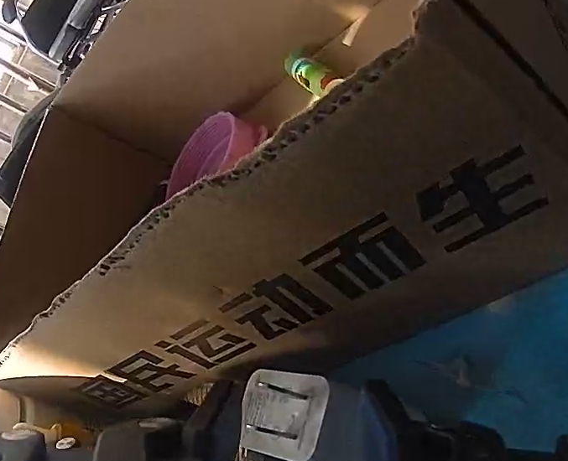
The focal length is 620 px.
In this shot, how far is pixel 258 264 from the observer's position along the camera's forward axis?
0.186 metres

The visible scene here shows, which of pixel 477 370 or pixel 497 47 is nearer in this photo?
pixel 497 47

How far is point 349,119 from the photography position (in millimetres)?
134

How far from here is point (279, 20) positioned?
1.211 feet

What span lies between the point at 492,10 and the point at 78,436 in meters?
0.238

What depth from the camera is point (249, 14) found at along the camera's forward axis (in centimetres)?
36.6

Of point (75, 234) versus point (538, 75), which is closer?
point (538, 75)

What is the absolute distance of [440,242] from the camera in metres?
0.176

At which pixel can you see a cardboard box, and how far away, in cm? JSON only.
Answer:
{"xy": [372, 273], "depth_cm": 19.1}

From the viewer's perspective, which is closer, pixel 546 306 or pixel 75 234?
pixel 546 306

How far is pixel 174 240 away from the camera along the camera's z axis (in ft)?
0.572

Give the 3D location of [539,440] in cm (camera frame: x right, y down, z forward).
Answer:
(7.9, 6.4, 17.4)

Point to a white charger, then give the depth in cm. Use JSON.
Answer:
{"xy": [288, 416], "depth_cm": 19.5}

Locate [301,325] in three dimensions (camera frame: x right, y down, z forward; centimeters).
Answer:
(0.6, 3.4, 22.2)

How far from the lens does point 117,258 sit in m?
0.184

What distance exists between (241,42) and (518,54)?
28.3 cm

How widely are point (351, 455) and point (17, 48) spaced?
84.01 inches

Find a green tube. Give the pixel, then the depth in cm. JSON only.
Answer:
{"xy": [309, 72], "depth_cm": 34.8}

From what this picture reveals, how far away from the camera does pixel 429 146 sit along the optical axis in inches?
5.55

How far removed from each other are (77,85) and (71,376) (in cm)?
22.9

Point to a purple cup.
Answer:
[216,152]
